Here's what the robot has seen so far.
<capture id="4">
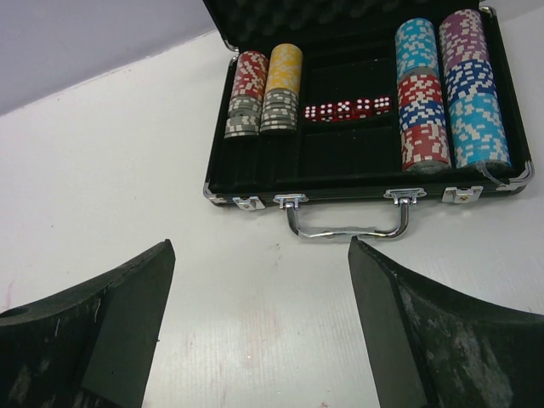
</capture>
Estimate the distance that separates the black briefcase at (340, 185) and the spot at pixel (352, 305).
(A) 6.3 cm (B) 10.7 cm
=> B
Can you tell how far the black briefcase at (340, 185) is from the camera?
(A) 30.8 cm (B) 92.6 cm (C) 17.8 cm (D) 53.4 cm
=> A
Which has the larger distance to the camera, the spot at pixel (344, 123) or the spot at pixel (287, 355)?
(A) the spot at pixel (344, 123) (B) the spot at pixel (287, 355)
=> A
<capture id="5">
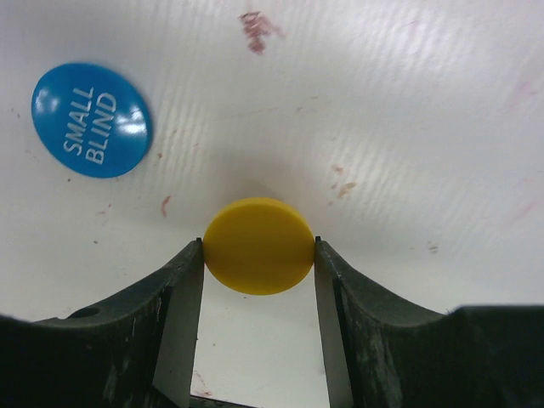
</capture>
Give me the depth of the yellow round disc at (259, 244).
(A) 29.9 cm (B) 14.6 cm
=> B
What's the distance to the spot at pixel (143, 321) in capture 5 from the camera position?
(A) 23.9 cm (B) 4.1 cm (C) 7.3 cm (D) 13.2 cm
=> C
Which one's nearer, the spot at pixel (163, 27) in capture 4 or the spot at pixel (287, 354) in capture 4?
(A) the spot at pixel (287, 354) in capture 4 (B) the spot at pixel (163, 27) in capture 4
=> A
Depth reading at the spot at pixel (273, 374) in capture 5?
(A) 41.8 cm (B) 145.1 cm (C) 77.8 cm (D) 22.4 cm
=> D
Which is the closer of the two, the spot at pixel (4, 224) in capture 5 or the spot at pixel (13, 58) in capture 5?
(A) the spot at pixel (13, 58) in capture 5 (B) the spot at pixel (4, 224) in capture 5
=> A
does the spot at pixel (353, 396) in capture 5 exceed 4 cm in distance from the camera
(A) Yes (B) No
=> A
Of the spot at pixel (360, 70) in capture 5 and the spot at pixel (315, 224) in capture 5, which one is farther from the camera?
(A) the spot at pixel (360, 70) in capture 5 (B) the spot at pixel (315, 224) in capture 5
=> B
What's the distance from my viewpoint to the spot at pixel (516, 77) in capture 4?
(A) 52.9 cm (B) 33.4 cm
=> B
